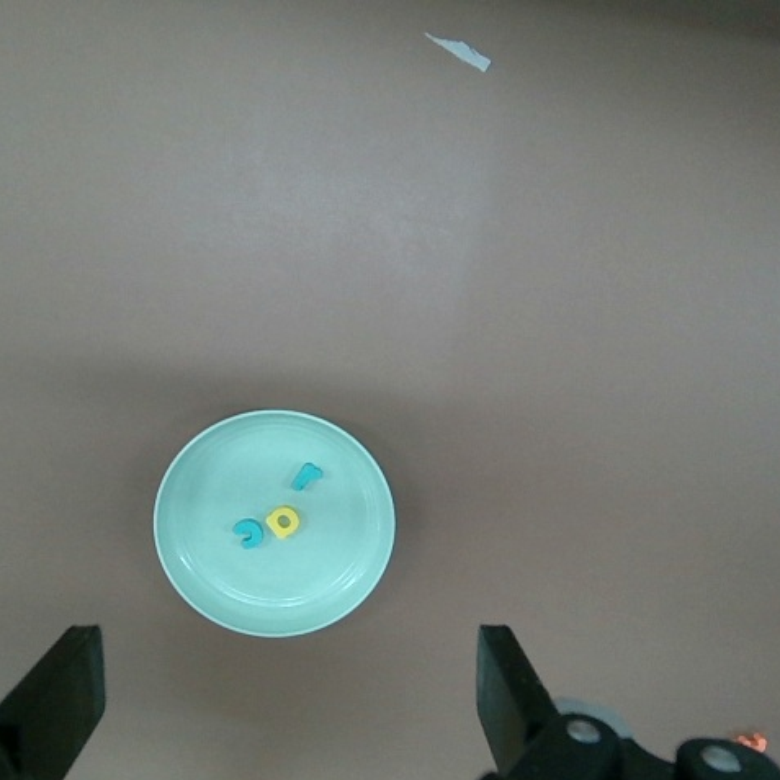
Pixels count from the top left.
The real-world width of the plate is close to 19.8 cm.
